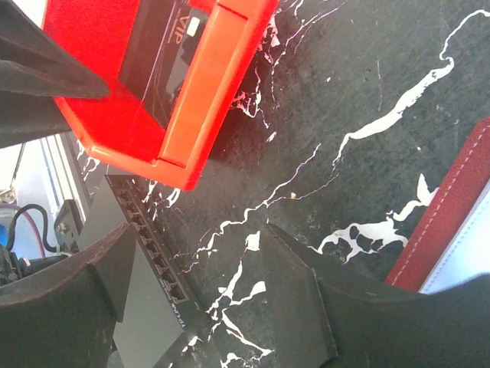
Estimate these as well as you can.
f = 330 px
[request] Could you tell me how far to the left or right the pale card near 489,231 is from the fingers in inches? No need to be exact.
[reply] 4 right
